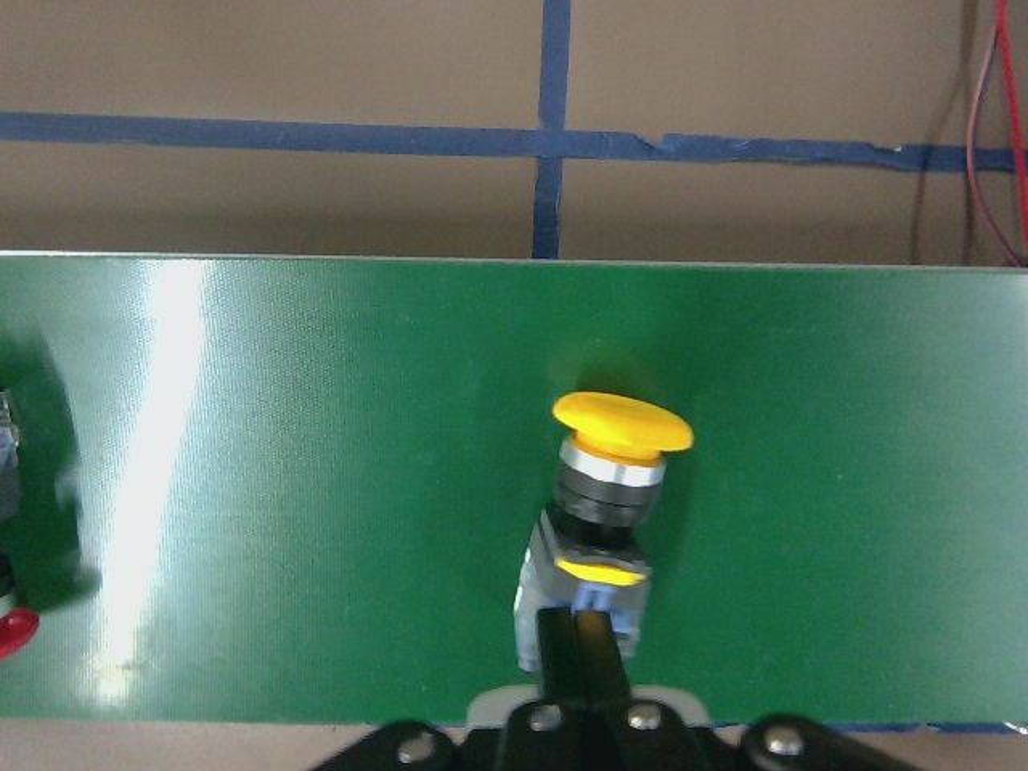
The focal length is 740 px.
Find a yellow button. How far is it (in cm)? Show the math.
Pixel: (622, 429)
Edge pixels: (554, 412), (689, 446)
Apparent size = sqrt((689 - 554)**2 + (446 - 412)**2) = 139 px
Physical size ~ 4.1 cm
Depth = focal length * physical size / apparent size = 740 * 4.1 / 139 = 21.8 cm
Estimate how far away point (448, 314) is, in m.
0.23
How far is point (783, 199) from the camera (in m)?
0.29
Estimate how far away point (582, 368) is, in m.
0.23
